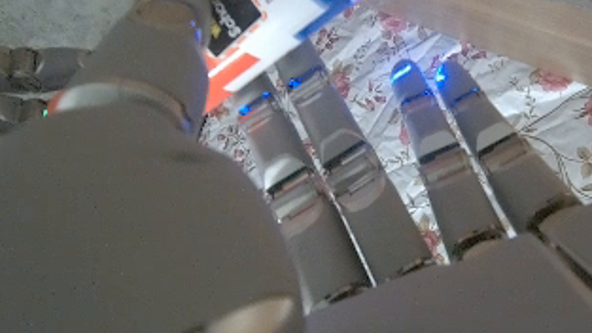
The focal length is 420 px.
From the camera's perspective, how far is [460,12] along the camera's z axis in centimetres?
49.2

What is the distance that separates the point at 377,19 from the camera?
734mm

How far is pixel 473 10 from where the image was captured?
45.8 centimetres

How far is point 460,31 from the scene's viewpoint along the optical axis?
1.858 ft

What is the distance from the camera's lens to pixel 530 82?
1.817 ft

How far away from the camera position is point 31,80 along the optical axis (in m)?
0.24

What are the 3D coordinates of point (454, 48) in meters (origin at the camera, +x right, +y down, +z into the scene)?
(0.253, -0.174, 0.635)

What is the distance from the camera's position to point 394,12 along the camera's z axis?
667 mm

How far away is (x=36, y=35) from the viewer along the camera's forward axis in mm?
834

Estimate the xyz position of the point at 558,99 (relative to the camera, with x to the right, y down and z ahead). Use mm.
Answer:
(370, -88, 529)

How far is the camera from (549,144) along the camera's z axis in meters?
0.53

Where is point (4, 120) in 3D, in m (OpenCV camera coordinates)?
(-0.125, -0.019, 0.229)
